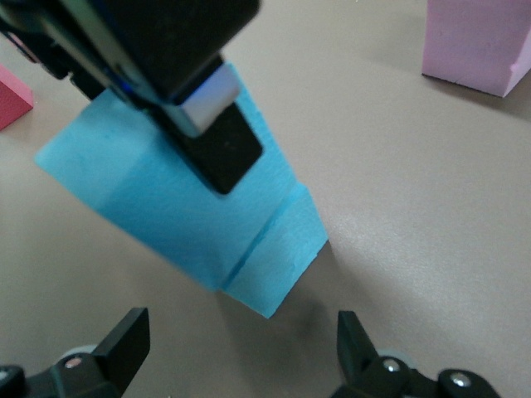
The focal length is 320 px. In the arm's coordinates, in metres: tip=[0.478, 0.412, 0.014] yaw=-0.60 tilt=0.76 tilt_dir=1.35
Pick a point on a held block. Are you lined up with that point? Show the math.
Held block: at (158, 186)
Going straight down, the gripper lands at: (246, 317)
Error right in the image ≈ 0.007 m (as if seen from straight overhead; perspective puts the point's pixel left of the landing spot)
Error up in the image ≈ 0.020 m
Image right, in the arm's axes = (cos(yaw), sin(yaw)) = (cos(-0.60), sin(-0.60)) = (0.825, -0.565)
Image up, in the arm's axes = (-sin(yaw), cos(yaw)) = (0.565, 0.825)
Move = error right · image right + error up · image up = 0.007 · (0.825, -0.565) + 0.020 · (0.565, 0.825) = (0.017, 0.013) m
Goal = tip + move = (0.478, 0.412) + (0.017, 0.013) = (0.495, 0.425) m
Length of the move = √(0.017² + 0.013²) = 0.021 m
Lined up (within 0.02 m)? 0.021 ≥ 0.02, so no
